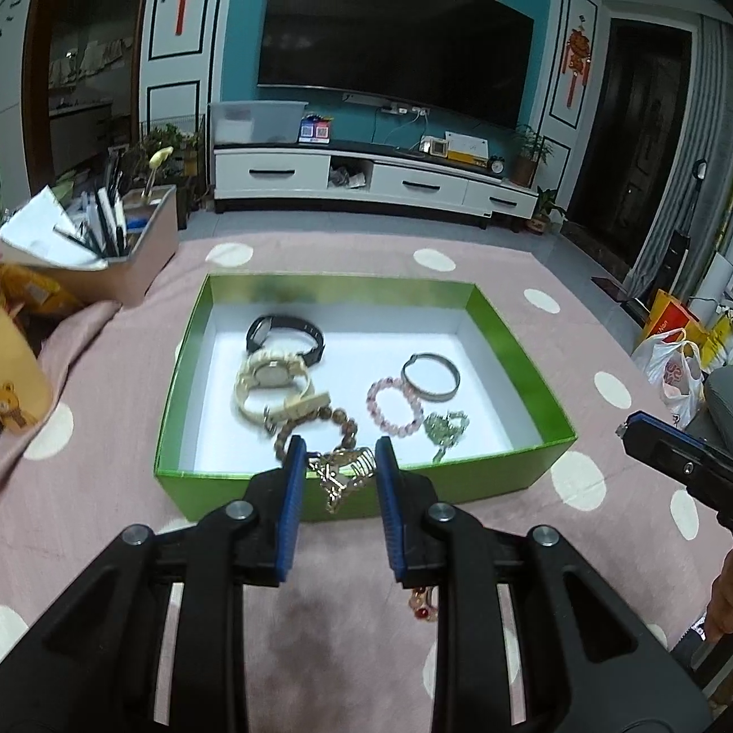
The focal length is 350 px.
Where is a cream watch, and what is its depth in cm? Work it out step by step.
Position in the image: (265, 370)
Edges: (257, 352), (293, 419)
Apparent span = √((293 − 257)² + (419 − 352)²) = 76 px
Actual span ≈ 6.1 cm
Depth = focal length × actual span / apparent span = 350 × 6.1 / 76 = 28.1 cm
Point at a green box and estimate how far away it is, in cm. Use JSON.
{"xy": [368, 301], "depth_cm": 34.4}
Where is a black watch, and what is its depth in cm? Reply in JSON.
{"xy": [261, 324], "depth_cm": 31.8}
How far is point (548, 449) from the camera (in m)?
0.199
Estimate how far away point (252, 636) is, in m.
0.154
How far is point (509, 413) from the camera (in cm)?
28.7
